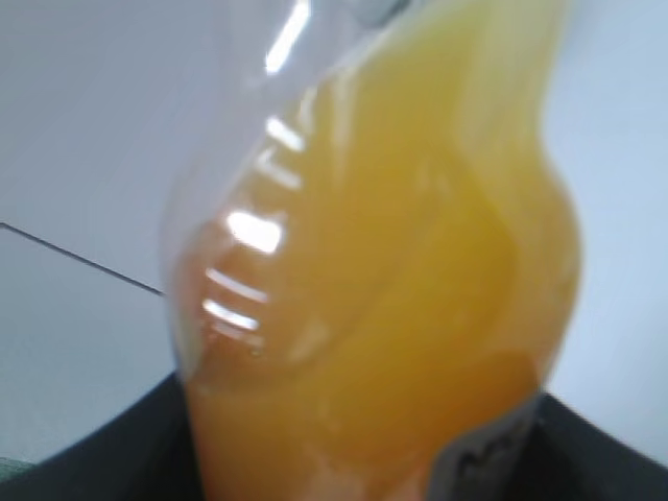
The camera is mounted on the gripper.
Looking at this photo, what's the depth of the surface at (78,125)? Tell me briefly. From where the picture was taken, the surface at (78,125) is about 12.9 inches away.
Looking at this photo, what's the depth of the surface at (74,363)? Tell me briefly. From where the picture was taken, the surface at (74,363) is about 14.9 inches away.
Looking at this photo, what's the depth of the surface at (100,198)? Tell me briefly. From where the picture was taken, the surface at (100,198) is about 13.8 inches away.
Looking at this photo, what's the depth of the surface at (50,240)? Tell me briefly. From where the picture was taken, the surface at (50,240) is about 13.7 inches away.
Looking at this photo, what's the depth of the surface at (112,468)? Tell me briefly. From where the picture was taken, the surface at (112,468) is about 2.7 inches away.
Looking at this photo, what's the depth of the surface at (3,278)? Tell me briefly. From where the picture was taken, the surface at (3,278) is about 13.5 inches away.
